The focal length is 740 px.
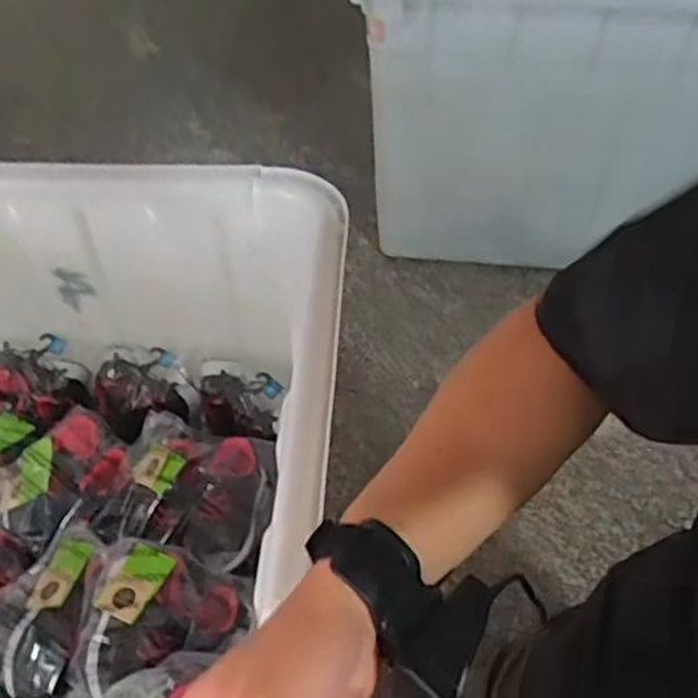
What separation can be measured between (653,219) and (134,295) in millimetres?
784

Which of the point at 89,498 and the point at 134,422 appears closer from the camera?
the point at 89,498

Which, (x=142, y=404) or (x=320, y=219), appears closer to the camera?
(x=320, y=219)

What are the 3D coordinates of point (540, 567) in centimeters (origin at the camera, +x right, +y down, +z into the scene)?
(33.6, 38.2, 130.3)

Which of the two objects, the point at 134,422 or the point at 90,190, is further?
the point at 134,422

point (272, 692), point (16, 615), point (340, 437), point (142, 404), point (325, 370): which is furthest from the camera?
point (340, 437)

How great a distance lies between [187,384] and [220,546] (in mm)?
257

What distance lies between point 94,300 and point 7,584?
37.4 centimetres

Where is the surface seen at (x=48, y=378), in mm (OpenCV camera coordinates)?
(-411, 41, 1018)

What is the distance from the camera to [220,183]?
0.901m

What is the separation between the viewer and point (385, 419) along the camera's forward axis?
151.5 centimetres

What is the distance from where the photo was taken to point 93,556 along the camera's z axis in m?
0.836

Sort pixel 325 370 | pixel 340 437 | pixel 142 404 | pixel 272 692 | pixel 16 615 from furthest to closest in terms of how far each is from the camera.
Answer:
pixel 340 437 → pixel 142 404 → pixel 16 615 → pixel 325 370 → pixel 272 692

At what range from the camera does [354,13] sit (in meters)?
1.381

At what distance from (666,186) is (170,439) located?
1882mm

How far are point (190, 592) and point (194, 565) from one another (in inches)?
1.64

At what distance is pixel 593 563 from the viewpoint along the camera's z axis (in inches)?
51.27

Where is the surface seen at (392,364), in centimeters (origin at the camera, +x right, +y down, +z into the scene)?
(9.4, 3.3, 162.2)

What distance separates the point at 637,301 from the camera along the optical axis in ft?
1.183

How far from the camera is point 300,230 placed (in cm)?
92.1

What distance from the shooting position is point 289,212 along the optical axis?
905 millimetres

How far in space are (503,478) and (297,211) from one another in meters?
0.563

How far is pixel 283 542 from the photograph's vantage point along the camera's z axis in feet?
1.946
